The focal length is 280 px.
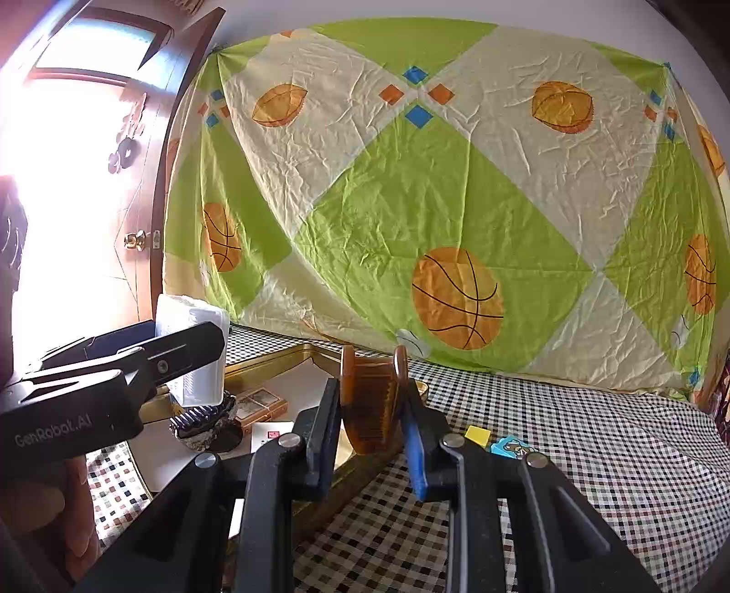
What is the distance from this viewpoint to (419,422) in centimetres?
8.7

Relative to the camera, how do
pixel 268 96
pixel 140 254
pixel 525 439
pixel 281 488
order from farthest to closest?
1. pixel 140 254
2. pixel 268 96
3. pixel 525 439
4. pixel 281 488

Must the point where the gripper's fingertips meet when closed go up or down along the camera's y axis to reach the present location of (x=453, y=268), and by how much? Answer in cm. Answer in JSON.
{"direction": "up", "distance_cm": 10.7}

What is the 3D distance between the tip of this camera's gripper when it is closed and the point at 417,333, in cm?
34.2

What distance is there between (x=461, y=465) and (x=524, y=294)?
1.293 feet

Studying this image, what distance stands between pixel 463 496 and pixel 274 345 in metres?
0.511

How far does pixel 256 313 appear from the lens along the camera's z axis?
1.856 feet

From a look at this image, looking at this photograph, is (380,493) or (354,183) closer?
(380,493)

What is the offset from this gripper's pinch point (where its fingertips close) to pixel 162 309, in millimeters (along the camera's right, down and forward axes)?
(-134, -39, 16)

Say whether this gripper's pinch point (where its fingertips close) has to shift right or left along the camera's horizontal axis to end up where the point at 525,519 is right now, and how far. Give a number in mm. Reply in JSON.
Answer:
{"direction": "right", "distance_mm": 40}

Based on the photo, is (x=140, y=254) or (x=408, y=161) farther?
(x=140, y=254)

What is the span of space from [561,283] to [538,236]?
0.084m

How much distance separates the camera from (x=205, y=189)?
21.15 inches

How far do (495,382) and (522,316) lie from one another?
0.391 ft

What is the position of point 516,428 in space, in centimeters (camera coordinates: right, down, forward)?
(18.7, 14.4, 29.9)

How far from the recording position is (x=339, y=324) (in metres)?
0.533

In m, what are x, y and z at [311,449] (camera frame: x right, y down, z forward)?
(-0.017, 0.040, 0.075)

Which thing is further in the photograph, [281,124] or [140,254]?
[140,254]

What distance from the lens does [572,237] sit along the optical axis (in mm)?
345

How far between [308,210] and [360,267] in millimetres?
144

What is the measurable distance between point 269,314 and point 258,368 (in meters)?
0.252

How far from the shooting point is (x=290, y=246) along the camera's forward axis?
52.7cm

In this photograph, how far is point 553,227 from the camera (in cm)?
35.4

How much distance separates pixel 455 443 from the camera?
0.075 metres

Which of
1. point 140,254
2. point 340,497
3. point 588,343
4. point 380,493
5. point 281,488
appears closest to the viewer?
point 281,488

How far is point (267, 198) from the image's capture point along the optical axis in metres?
0.518

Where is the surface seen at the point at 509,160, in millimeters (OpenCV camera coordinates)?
(223, -243, 356)
